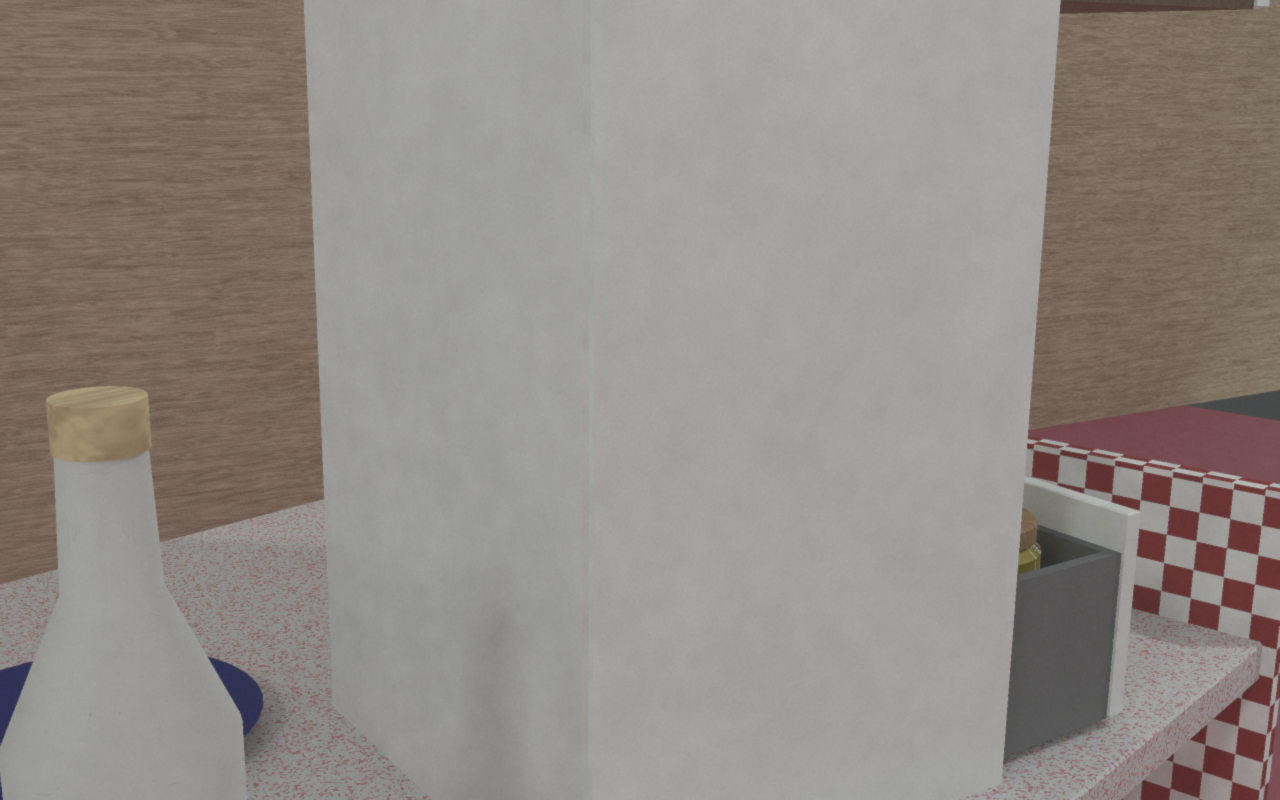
Query: Tell me the distance between the surface at <99, 328> and the surface at <305, 121>. [inches] Reply in plain English.
Result: The estimated distance from the surface at <305, 121> to the surface at <99, 328> is 25.6 inches.
Query: Tell me the distance between the surface at <656, 287> and the surface at <829, 600>. [inches] Reply in plain English.
Result: The estimated distance from the surface at <829, 600> to the surface at <656, 287> is 7.9 inches.
Query: Tell me the distance between the surface at <580, 754> and the surface at <15, 759>. [inches] Reply in plain English.
Result: The estimated distance from the surface at <15, 759> to the surface at <580, 754> is 10.8 inches.
